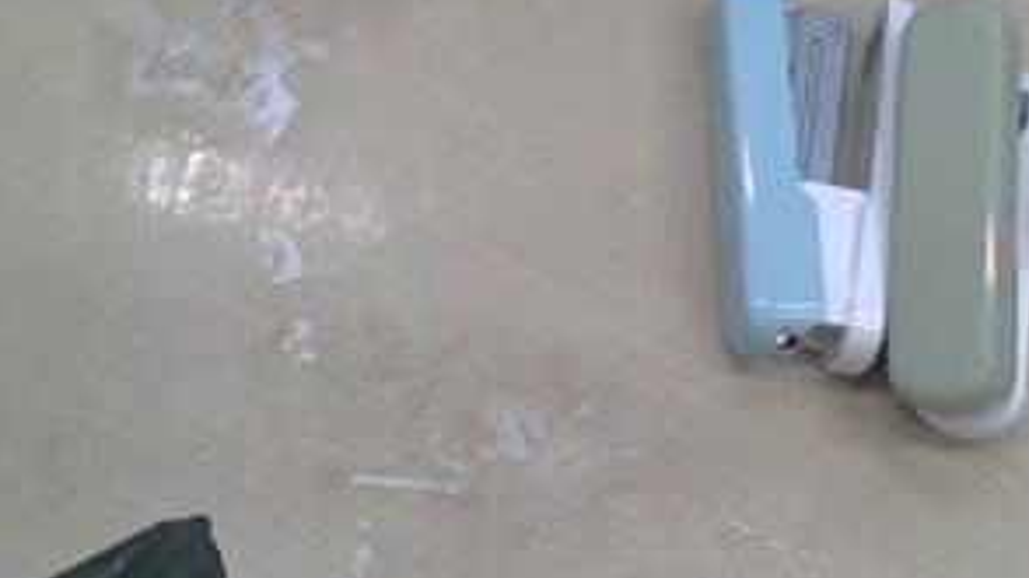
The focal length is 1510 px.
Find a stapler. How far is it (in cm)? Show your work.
Location: (880, 159)
Endpoints: (860, 373), (884, 13)
Span in the image = √((884 - 860)² + (373 - 13)²) = 361 px
True span ≈ 9.7 cm
Depth = focal length · true span / span in the image = 1510 · 9.7 / 361 = 40.6 cm
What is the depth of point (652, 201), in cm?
40.0
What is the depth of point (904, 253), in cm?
37.2
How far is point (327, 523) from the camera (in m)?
0.355
